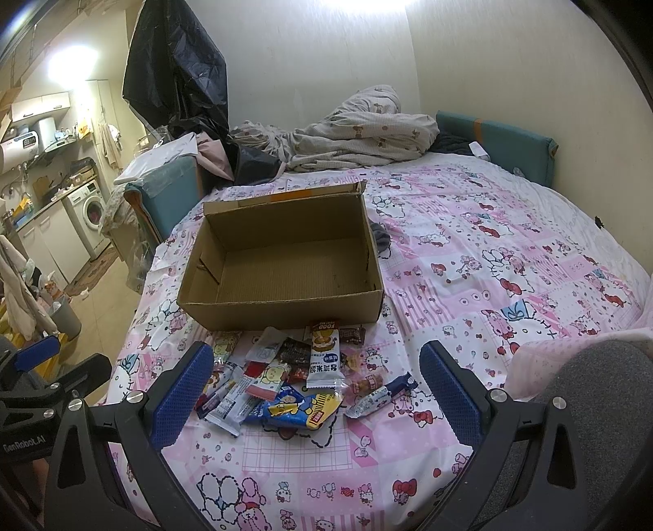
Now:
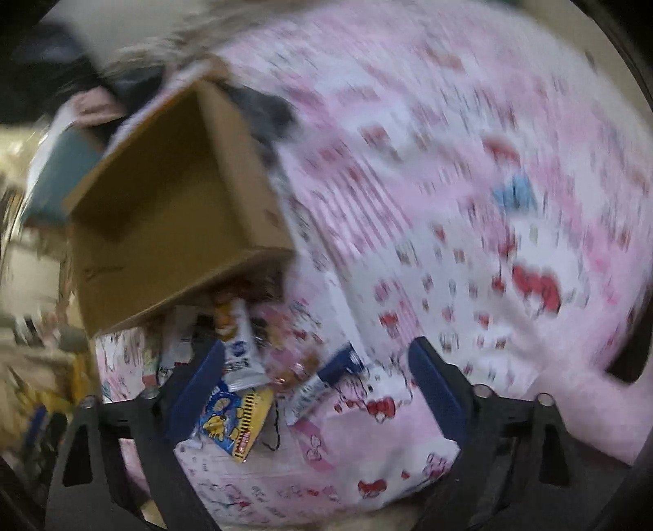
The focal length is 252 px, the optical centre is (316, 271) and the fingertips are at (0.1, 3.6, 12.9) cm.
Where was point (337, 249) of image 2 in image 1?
[407, 321]
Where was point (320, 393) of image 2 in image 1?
[382, 400]
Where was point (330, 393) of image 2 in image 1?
[387, 404]
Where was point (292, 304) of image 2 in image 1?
[368, 349]
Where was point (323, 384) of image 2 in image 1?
[387, 392]
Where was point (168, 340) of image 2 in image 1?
[247, 346]
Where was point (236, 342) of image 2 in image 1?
[329, 353]
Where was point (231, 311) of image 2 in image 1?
[330, 335]
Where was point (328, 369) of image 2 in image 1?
[392, 383]
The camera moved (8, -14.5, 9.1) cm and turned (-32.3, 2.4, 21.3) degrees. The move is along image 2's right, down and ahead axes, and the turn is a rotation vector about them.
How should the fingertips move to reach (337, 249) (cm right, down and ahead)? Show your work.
Match in image 1: (407, 321)
Lens distortion: small
With the camera's turn undone = (407, 321) rotated by (32.3, -2.4, -21.3) degrees = (387, 139)
Parallax in y = 139 − 249 = -110 px
Pixels from centre = 139 − 271 = -132 px
Depth = (focal length × move down − pixels from centre × move ahead) / parallax = (252 × (-14.5) − (-132) × 9.1) / (-110) = (-3654 − (-1201.2)) / (-110) = -2452.8 / (-110) = 22.3 cm
Right of the camera = (x − centre x) × depth / focal length = (337 − 316) × 22.3 / 252 = 1.9 cm
Down from the camera = (y − centre y) × depth / focal length = (249 − 271) × 22.3 / 252 = -1.9 cm
From the fingertips = (right, down, depth) − fingertips = (1.9, -1.9, 22.3) − (0.1, 3.6, 12.9) = (1.8, -5.5, 9.4) cm
Between the fingers? no
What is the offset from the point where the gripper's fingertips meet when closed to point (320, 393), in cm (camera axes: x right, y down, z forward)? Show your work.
Match in image 1: (382, 400)
Lens distortion: noticeable, but triangulation still works here
With the camera's turn undone = (382, 400) rotated by (32.3, -2.4, -21.3) degrees = (379, 223)
Parallax in y = 223 − 393 = -170 px
Pixels from centre = 223 − 271 = -48 px
Depth = (focal length × move down − pixels from centre × move ahead) / parallax = (252 × (-14.5) − (-48) × 9.1) / (-170) = (-3654 − (-436.8)) / (-170) = -3217.2 / (-170) = 18.9 cm
Right of the camera ≈ 0.4 cm
Down from the camera ≈ 10.0 cm
From the fingertips = (right, down, depth) − fingertips = (0.4, 10.0, 18.9) − (0.1, 3.6, 12.9) = (0.3, 6.4, 6.0) cm
Between the fingers? no
